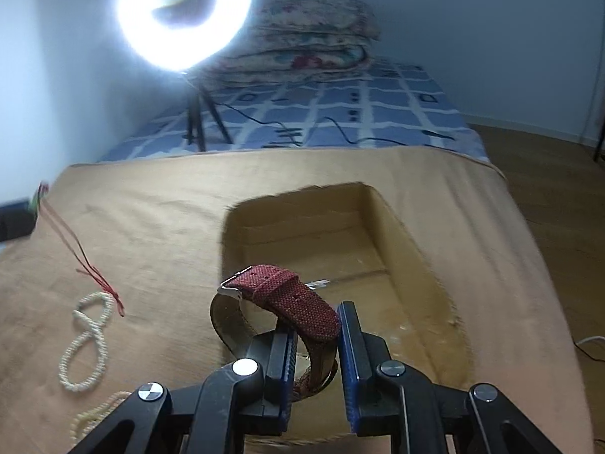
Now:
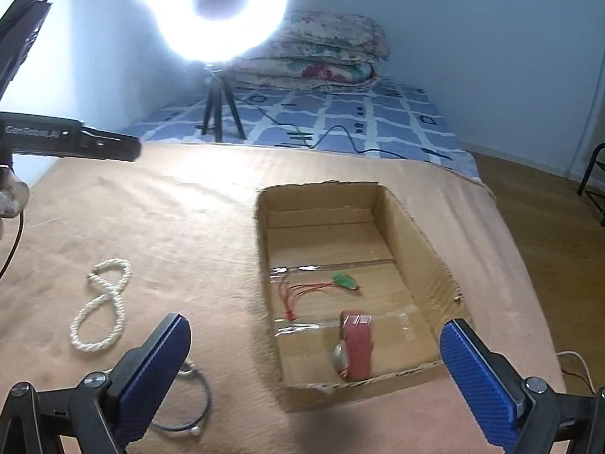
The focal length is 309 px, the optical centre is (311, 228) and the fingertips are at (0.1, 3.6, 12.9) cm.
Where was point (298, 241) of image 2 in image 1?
[280, 257]
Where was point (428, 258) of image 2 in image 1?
[421, 271]
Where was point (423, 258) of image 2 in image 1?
[415, 270]
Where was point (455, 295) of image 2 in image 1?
[450, 317]
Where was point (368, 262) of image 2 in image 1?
[357, 274]
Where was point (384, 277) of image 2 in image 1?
[374, 292]
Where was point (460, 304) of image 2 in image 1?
[457, 329]
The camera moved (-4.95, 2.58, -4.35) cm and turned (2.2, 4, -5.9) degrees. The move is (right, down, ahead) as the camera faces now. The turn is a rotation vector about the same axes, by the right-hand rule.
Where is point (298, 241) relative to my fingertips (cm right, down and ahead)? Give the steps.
Match in image 1: (280, 257)
Lens distortion: small
With the camera's turn undone = (280, 257) rotated by (-2.2, -4, 5.9) degrees = (254, 265)
Shift in x = 254 - 298 = -44 px
Pixels from centre = 254 - 311 = -57 px
Depth = (focal length × move right - pixels from centre × move ahead) / shift = (309 × (-4.95) - (-57) × (-4.35)) / (-44) = (-1529.55 - 247.95) / (-44) = -1777.5 / (-44) = 40.4 cm
Right of the camera = (x - centre x) × depth / focal length = (298 - 311) × 40.4 / 309 = -1.7 cm
Down from the camera = (y - centre y) × depth / focal length = (241 - 228) × 40.4 / 309 = 1.7 cm
From the fingertips = (right, down, depth) - fingertips = (-1.7, 1.7, 40.4) - (0.1, 3.6, 12.9) = (-1.8, -1.9, 27.5) cm
If I closed now, would that point be between the fingertips? no
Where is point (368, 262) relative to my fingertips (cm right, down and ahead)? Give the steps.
Match in image 1: (357, 274)
Lens distortion: small
With the camera's turn undone = (357, 274) rotated by (-2.2, -4, 5.9) degrees = (330, 289)
Shift in x = 330 - 368 = -38 px
Pixels from centre = 330 - 311 = 19 px
Depth = (focal length × move right - pixels from centre × move ahead) / shift = (309 × (-4.95) - 19 × (-4.35)) / (-38) = (-1529.55 - (-82.65)) / (-38) = -1446.9 / (-38) = 38.1 cm
Right of the camera = (x - centre x) × depth / focal length = (368 - 311) × 38.1 / 309 = 7.0 cm
Down from the camera = (y - centre y) × depth / focal length = (262 - 228) × 38.1 / 309 = 4.2 cm
From the fingertips = (right, down, depth) - fingertips = (7.0, 4.2, 38.1) - (0.1, 3.6, 12.9) = (6.9, 0.6, 25.2) cm
If I closed now, would that point be between the fingertips? no
